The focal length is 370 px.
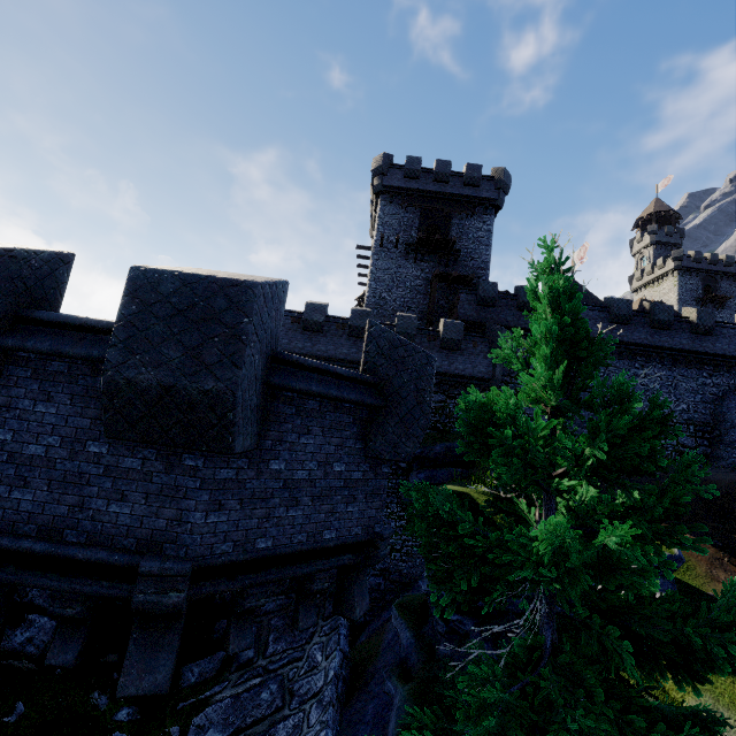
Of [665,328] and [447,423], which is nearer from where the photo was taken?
[447,423]

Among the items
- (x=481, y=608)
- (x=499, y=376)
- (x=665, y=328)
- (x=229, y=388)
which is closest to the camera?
(x=229, y=388)

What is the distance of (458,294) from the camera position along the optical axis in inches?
1103

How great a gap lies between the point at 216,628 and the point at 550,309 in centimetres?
664

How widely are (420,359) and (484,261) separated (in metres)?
27.2

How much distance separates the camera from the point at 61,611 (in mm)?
3971

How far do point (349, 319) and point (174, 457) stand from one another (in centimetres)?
2060

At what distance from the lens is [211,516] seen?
4191 millimetres

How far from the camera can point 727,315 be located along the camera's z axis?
58219 millimetres

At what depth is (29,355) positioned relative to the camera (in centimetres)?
435

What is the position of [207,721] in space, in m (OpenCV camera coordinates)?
(-2.00, 4.41, 4.59)

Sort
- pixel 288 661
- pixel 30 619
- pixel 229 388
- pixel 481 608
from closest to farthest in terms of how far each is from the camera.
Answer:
1. pixel 229 388
2. pixel 30 619
3. pixel 288 661
4. pixel 481 608

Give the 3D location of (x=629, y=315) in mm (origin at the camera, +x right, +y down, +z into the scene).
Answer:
(19073, -3815, 26828)

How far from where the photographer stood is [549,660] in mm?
4621

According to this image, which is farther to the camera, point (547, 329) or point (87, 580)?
point (547, 329)

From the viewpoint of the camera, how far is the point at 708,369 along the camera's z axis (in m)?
27.2

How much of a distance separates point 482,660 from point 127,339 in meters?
7.86

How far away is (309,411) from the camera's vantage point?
5188 millimetres

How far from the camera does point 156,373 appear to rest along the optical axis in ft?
11.9

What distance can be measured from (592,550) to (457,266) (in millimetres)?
28881

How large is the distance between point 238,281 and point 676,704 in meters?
13.6

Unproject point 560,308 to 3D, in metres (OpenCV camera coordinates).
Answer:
(3.21, -0.99, 6.14)
